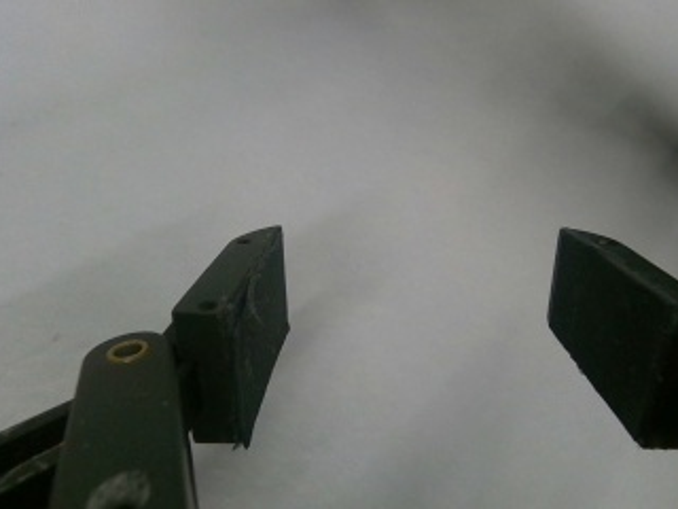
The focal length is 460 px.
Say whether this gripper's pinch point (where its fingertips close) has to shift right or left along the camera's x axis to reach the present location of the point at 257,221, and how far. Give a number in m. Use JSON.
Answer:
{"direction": "left", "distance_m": 0.045}

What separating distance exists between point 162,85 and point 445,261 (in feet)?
0.40

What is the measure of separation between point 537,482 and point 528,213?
0.11 meters

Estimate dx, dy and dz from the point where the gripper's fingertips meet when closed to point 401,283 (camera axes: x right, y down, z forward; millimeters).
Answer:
(5, 8, 55)

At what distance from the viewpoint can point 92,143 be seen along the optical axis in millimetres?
148

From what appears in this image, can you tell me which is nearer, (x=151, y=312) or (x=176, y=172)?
(x=151, y=312)

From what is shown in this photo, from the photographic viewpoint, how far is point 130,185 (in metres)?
0.15

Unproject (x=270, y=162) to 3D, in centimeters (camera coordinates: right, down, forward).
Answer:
(-2.4, -3.3, 16.8)

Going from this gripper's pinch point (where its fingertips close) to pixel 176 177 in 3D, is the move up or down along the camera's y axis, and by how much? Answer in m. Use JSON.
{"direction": "up", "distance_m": 0.027}

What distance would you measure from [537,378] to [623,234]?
0.10 m

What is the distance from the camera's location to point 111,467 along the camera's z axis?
0.05 metres

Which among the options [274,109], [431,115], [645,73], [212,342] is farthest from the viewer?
[645,73]

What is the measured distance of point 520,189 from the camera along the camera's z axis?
20.7 centimetres

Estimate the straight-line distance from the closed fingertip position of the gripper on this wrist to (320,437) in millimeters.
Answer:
61

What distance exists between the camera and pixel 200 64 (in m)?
0.17

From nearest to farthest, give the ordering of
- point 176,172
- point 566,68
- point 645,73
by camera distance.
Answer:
point 176,172 < point 566,68 < point 645,73

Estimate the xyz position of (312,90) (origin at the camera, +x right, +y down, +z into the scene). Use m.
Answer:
(-0.010, -0.067, 0.189)

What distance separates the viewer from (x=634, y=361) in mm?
73

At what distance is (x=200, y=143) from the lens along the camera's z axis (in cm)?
16.1

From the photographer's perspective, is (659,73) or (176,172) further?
(659,73)

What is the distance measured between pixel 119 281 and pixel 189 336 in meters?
0.08

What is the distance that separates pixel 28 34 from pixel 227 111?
6.5 centimetres

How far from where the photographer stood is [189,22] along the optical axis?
0.18 m

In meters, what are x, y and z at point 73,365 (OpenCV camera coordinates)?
(-0.068, 0.028, 0.122)

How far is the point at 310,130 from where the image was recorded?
180 millimetres

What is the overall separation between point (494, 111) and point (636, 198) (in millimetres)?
94

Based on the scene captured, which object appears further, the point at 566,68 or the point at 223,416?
the point at 566,68
